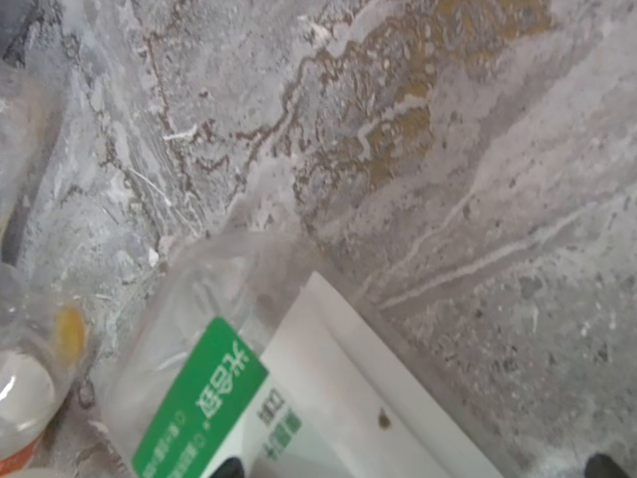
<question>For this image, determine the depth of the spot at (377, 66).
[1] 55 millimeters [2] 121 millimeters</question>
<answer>2</answer>
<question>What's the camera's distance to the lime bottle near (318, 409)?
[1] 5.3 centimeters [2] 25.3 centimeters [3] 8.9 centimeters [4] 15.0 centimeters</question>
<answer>3</answer>
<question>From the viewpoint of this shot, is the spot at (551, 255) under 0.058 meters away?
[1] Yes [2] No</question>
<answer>2</answer>
